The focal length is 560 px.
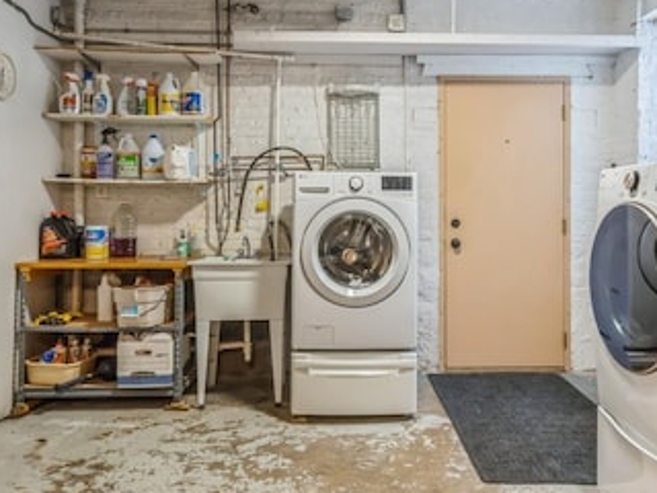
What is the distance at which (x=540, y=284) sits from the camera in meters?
3.72

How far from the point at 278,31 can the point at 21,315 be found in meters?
2.18

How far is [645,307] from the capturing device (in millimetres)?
1862

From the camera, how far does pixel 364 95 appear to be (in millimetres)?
3665

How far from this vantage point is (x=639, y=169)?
184 cm

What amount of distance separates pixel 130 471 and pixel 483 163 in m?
2.70

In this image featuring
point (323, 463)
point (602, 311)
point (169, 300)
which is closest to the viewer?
point (602, 311)

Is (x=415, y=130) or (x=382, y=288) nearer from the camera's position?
(x=382, y=288)

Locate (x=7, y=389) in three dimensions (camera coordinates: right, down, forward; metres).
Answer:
(-1.73, 0.76, 3.08)

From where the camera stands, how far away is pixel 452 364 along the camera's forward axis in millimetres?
3756

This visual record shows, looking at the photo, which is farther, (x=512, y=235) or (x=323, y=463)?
(x=512, y=235)

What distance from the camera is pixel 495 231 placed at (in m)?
3.70

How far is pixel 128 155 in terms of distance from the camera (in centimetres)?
343

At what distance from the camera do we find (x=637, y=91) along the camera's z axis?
3365mm

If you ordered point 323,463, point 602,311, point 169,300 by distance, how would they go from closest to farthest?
point 602,311
point 323,463
point 169,300

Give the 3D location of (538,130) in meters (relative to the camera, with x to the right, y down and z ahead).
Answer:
(1.41, -0.78, 3.66)

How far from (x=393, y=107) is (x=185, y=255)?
5.43ft

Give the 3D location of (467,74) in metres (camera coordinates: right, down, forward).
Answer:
(0.92, -1.14, 3.62)

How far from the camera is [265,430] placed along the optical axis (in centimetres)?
289

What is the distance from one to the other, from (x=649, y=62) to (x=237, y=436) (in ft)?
10.5

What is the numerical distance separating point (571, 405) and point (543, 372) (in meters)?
0.58

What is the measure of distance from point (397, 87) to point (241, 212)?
133cm

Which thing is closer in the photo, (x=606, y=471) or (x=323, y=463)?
(x=606, y=471)
